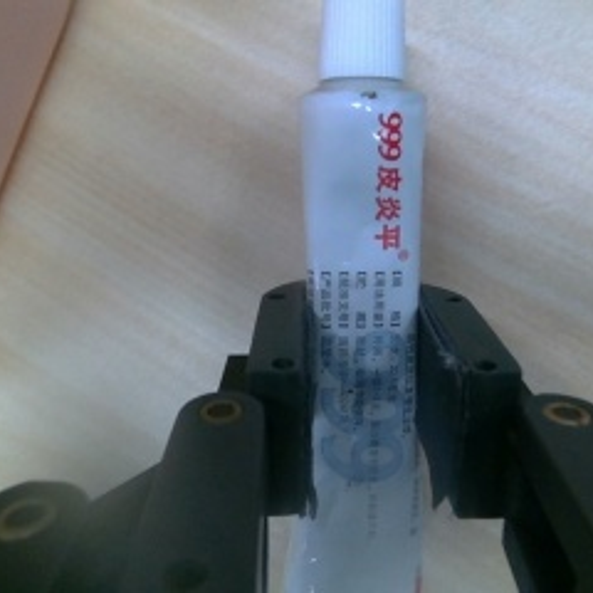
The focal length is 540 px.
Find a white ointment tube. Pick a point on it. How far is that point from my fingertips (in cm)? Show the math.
Where the fingertips would meet: pixel (355, 327), depth ≈ 11.2 cm
White ointment tube: pixel (359, 211), depth ≈ 8.4 cm
Ahead = object depth − fingertip depth = 8.4 − 11.2 = -2.8 cm
Right of the fingertips ≈ -0.2 cm
Down from the fingertips ≈ -2.0 cm
Straight-line distance = √(ahead² + right² + down²) = √((-2.8)² + (-0.2)² + (-2.0)²) = 3.4 cm
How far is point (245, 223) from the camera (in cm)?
12.3
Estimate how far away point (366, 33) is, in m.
0.081
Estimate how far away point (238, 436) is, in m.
0.066
